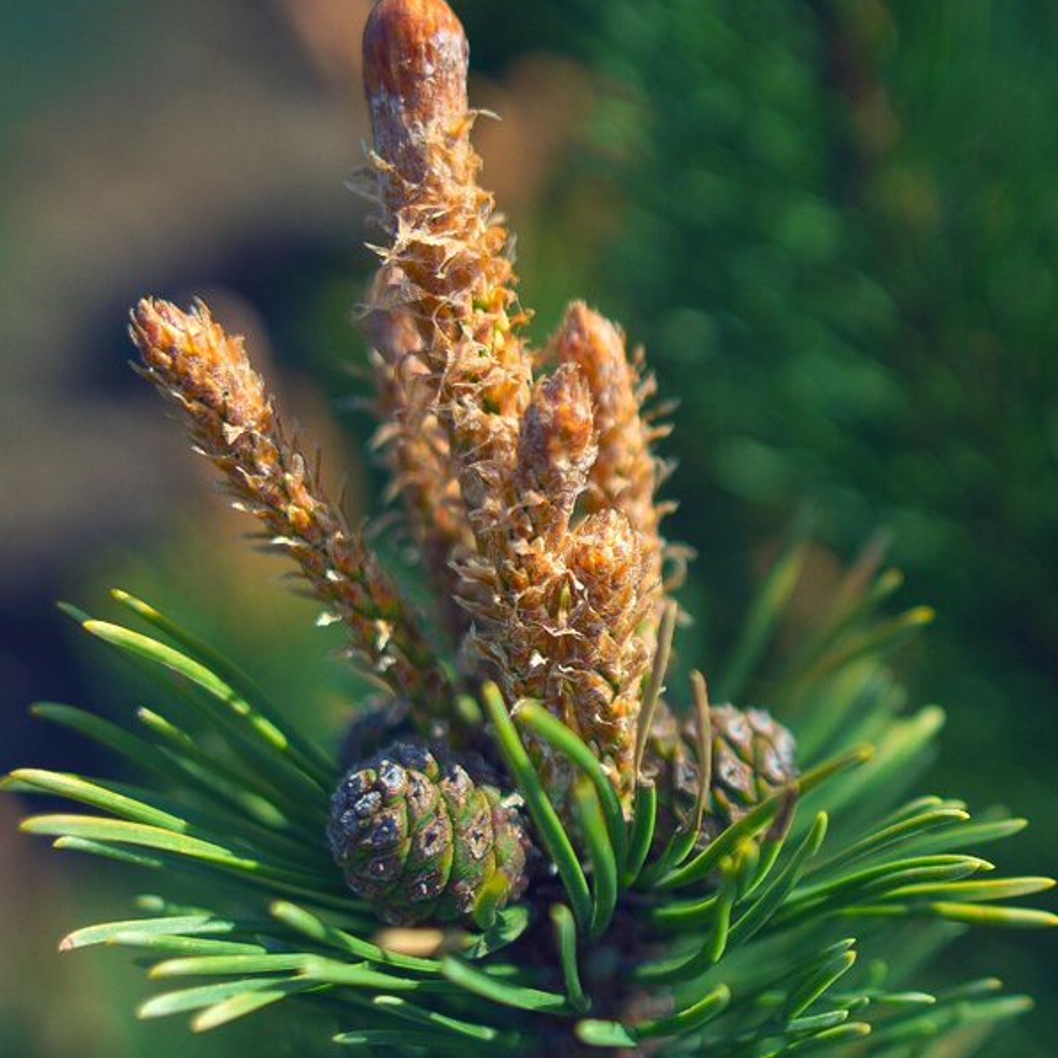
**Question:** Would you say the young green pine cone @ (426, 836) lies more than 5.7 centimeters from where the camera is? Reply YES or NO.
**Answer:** YES

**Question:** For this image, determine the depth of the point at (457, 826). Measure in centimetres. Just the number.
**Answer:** 14

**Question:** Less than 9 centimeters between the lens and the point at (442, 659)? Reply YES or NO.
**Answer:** NO

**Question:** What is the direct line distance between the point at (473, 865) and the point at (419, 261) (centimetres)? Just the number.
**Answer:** 4

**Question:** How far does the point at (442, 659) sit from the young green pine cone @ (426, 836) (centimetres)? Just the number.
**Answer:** 2

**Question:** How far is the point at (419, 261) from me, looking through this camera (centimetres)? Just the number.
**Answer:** 14

